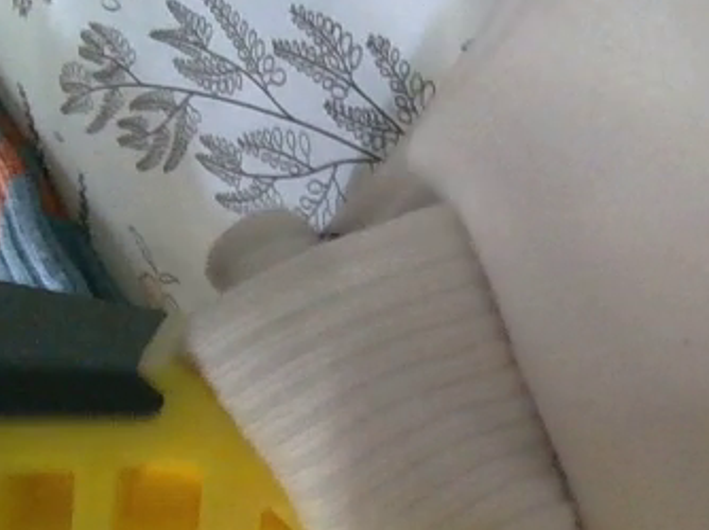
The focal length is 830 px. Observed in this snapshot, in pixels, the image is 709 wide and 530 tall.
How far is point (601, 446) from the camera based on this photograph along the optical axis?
0.085m

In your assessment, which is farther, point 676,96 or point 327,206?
point 327,206

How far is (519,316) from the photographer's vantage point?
0.296ft

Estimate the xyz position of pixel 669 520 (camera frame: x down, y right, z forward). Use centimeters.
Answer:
(2.6, 3.2, 8.1)

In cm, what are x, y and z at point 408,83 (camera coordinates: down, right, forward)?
(-2.3, 0.7, 10.7)

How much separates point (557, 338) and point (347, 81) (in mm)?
49

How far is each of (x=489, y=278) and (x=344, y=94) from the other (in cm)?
3.9

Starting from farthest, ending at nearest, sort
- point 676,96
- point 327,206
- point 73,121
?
point 73,121 → point 327,206 → point 676,96

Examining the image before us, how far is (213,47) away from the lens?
137mm

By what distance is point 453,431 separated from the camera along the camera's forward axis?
0.087m

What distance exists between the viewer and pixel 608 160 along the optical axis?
0.086 m

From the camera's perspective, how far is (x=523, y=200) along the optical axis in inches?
3.54

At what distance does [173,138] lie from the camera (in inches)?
6.02

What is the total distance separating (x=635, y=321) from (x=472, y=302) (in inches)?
0.71

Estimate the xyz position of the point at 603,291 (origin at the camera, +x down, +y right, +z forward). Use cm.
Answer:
(0.3, 2.6, 8.5)

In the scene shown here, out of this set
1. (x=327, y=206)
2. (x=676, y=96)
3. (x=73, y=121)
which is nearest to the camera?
(x=676, y=96)

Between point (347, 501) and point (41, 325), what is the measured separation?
37 mm

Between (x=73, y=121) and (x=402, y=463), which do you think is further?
(x=73, y=121)

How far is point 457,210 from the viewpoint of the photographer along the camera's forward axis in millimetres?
93

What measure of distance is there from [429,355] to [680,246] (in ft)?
0.094

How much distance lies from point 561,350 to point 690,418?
0.015 meters

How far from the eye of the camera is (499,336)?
0.091 meters

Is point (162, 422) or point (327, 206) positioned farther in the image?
point (327, 206)
